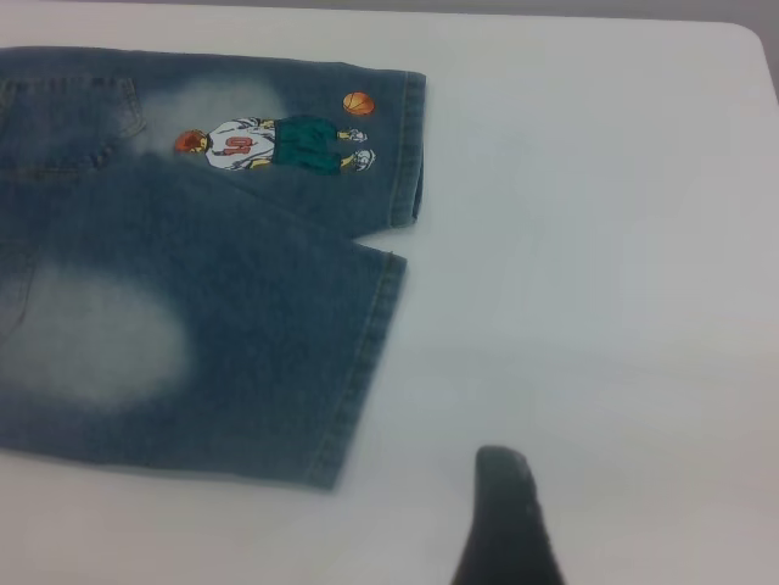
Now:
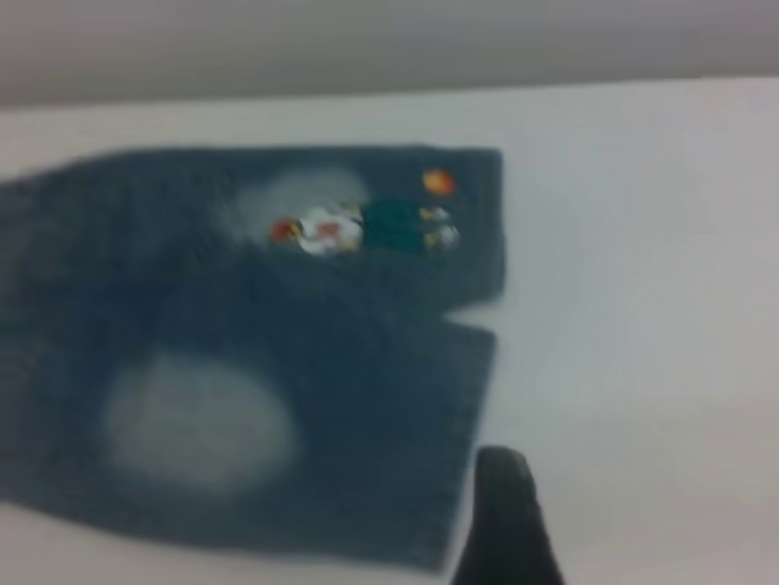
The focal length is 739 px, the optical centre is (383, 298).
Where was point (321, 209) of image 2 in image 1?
[233, 122]
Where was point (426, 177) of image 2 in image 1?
[346, 97]
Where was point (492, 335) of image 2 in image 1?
[402, 261]
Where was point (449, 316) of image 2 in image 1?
[359, 239]
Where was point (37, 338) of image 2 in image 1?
out of view
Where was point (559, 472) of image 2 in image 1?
[458, 397]
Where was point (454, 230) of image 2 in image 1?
[371, 153]
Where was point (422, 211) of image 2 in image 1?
[340, 132]
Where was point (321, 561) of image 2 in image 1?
[213, 479]
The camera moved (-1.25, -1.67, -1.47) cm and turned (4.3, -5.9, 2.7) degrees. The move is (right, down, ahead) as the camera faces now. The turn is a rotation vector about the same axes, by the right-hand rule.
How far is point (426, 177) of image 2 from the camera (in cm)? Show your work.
Same point in image 1: (346, 97)
Lens distortion: small
Corrected for the turn = (346, 97) rotated by (-4.3, 5.9, -2.7) degrees = (414, 156)
Parallax in y = 156 - 177 = -21 px
Pixels from centre = 156 - 298 = -142 px
Depth = (focal length · move down - pixels from centre · move ahead) / parallax = (739 · (-1.67) - (-142) · (-1.47)) / (-21) = (-1234.13 - 208.74) / (-21) = -1442.87 / (-21) = 68.7 cm
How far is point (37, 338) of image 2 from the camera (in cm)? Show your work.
Same point in image 1: out of view, so can't triangulate
Depth by eye ≈ 61.3 cm
